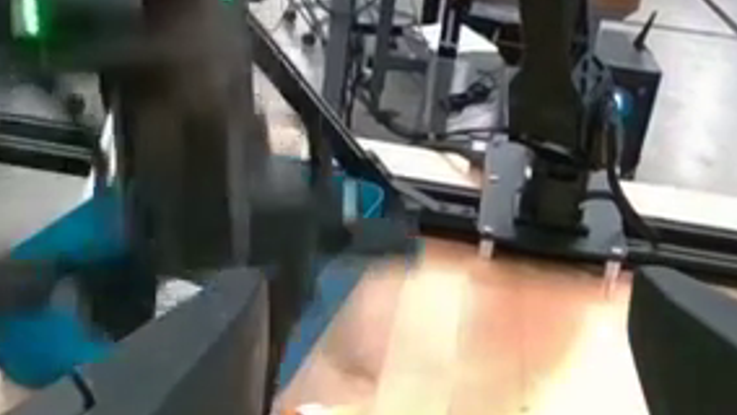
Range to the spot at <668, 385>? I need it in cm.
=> 9.6cm
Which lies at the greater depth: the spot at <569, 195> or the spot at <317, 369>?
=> The spot at <569, 195>
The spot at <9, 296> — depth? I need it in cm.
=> 28.7cm
